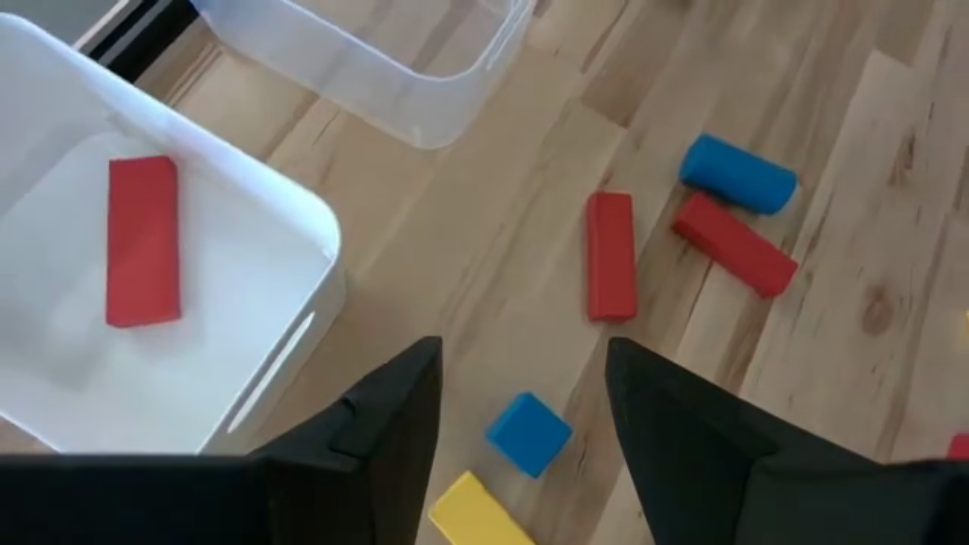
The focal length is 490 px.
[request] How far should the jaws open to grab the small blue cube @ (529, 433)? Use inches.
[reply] 1.3 in
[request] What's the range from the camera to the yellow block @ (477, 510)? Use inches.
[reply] 9.8 in
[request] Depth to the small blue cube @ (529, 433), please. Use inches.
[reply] 9.5 in
